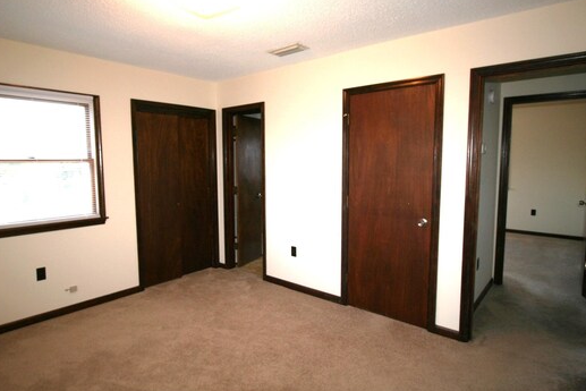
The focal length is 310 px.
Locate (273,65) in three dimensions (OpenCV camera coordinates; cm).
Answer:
(-22, -144, 345)

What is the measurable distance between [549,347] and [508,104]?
2438 millimetres

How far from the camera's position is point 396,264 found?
295 cm

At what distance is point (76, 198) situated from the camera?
10.0 feet

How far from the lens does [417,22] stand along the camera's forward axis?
2409 millimetres

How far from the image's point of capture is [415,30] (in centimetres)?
257

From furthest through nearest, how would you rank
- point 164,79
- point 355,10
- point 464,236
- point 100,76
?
point 164,79
point 100,76
point 464,236
point 355,10

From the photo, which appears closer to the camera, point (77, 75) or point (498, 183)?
point (77, 75)

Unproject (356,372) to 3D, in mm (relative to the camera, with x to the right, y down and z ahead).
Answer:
(437, 1238, 2248)

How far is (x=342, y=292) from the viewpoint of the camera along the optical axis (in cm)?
328

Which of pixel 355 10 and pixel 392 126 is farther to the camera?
pixel 392 126

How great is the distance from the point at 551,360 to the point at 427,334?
2.67ft

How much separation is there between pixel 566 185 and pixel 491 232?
3822 millimetres

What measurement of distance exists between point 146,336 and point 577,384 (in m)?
3.12

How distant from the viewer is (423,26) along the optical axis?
8.21ft

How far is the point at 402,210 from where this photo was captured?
2868 millimetres

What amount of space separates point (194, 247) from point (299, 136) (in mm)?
2055

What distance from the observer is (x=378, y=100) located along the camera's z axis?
2.91 meters

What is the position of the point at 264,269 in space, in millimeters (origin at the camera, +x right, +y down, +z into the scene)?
(-365, 922, 3935)

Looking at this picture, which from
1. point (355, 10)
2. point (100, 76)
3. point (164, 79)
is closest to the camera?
point (355, 10)

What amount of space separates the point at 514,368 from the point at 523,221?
533 centimetres

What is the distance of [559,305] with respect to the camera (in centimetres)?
336
